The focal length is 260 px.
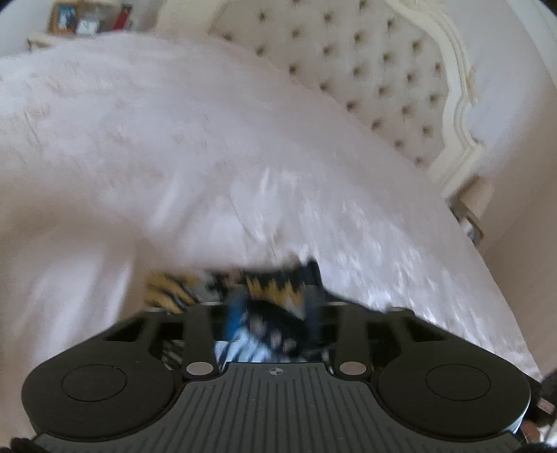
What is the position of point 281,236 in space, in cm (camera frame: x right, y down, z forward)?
(0.2, 0.6, 27.9)

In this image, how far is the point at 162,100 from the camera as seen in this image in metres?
0.340

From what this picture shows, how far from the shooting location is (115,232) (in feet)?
0.579

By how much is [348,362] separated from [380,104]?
1.166 meters

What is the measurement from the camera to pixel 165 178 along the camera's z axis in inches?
9.59

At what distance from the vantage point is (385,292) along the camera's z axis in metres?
0.312

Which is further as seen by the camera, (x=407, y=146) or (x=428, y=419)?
(x=407, y=146)

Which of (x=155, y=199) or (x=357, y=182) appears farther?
(x=357, y=182)

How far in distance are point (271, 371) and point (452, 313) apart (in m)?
0.456

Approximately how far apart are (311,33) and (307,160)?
755 millimetres

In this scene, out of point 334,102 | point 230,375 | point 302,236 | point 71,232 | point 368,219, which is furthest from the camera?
point 334,102

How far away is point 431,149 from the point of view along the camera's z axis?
1065 mm

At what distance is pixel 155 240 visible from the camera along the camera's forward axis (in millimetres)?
195

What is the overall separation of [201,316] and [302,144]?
0.464 m

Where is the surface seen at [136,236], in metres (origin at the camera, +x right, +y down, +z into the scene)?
(-0.115, 0.004, 0.186)

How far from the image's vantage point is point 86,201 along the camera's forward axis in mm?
175

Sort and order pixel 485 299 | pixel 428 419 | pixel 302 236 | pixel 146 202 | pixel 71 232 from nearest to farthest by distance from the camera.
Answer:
pixel 428 419
pixel 71 232
pixel 146 202
pixel 302 236
pixel 485 299

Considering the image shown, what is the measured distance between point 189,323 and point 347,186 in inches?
17.35

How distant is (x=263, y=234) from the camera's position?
26.7 cm

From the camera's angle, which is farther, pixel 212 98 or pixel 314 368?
pixel 212 98

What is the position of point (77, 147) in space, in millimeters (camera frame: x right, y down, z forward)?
(-210, -87, 198)

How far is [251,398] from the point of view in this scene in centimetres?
5.0

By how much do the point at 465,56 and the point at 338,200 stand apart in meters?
1.143
